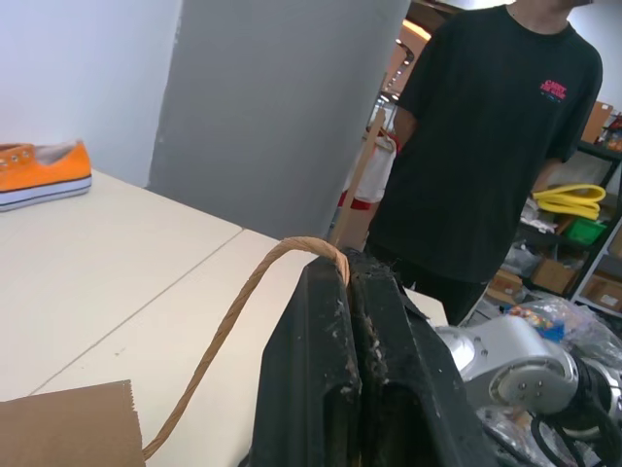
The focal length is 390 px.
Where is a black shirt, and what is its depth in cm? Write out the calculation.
Position in the image: (485, 147)
Edge pixels: (421, 266), (531, 31)
Size in the image = √((531 - 421)² + (266 - 31)²) = 259 px
True size ≈ 58.4 cm
Distance from the camera = focal length × true size / size in the image = 390 × 58.4 / 259 = 87.9 cm
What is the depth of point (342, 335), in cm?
6.2
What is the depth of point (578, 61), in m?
0.85
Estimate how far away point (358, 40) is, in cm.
92.8
